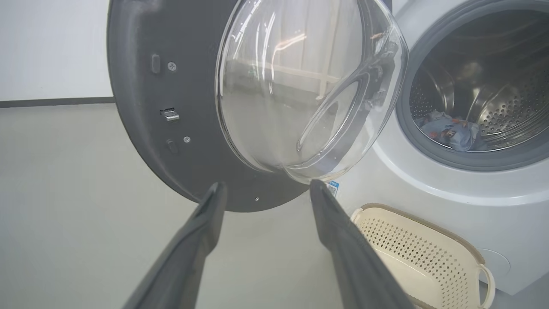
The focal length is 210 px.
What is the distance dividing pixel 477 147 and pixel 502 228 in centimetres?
18.8

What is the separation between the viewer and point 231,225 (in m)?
0.610

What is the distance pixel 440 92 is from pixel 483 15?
145 mm

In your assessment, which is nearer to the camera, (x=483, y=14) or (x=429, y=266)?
(x=483, y=14)

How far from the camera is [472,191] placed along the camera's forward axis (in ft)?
1.396

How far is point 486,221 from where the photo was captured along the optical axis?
0.422 meters

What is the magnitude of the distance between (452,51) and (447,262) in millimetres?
484

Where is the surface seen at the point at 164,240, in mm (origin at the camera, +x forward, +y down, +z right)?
(544, 244, -293)

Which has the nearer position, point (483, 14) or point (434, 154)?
point (483, 14)

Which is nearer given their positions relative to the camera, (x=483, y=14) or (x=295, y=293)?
(x=483, y=14)

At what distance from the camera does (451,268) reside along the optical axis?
1.562ft

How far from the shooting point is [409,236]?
1.730ft

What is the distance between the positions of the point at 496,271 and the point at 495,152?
10.66 inches

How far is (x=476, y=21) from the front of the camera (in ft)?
1.078

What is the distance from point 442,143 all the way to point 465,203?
5.57 inches

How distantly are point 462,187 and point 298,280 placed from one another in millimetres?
422

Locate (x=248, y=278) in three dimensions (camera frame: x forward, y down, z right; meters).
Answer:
(0.485, 0.306, -0.060)

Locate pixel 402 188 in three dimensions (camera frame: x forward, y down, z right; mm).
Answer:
(527, 102, 331)

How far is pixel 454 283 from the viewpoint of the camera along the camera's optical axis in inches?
18.11

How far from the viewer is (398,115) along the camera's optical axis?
0.464m

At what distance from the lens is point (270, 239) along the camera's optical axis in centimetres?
57.4
